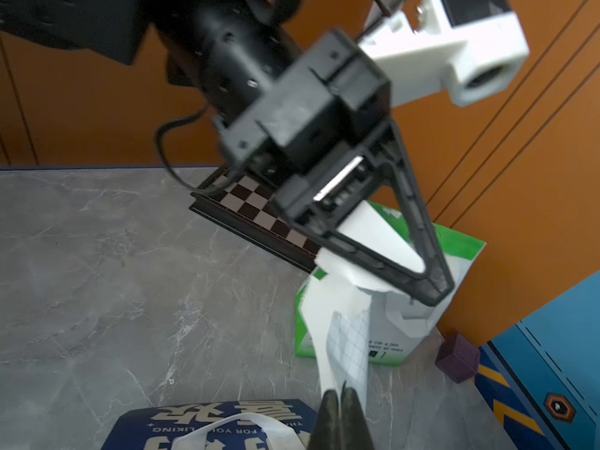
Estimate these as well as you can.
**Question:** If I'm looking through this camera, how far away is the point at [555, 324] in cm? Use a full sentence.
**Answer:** From the viewpoint of this photo, the point at [555, 324] is 44.6 cm away.

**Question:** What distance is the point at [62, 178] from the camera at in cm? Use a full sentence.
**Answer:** Seen from the camera, the point at [62, 178] lies at a depth of 58.5 cm.

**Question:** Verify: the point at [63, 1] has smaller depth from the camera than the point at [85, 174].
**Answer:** yes

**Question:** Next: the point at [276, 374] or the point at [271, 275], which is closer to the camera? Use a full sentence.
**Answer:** Of the point at [271, 275] and the point at [276, 374], the one nearer the lens is the point at [276, 374].

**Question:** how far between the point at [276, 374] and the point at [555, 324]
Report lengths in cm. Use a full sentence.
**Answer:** The Euclidean distance from the point at [276, 374] to the point at [555, 324] measures 46.7 cm.

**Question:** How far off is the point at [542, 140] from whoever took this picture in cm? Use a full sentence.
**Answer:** Seen from the camera, the point at [542, 140] lies at a depth of 43.7 cm.

